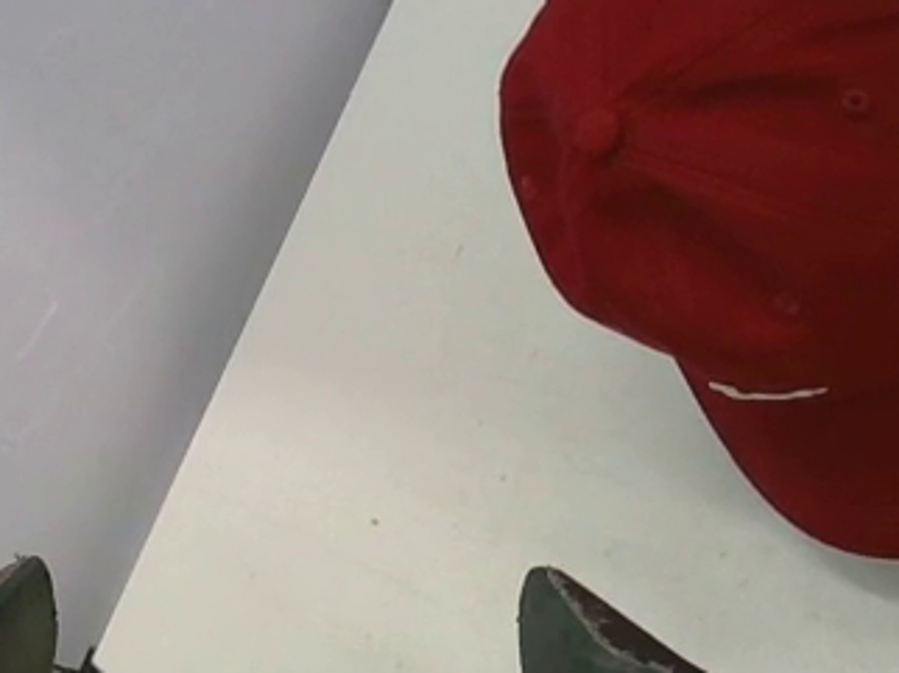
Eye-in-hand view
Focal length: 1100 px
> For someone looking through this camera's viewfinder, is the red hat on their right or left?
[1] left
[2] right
2
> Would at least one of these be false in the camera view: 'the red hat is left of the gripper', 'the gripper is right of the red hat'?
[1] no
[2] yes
2
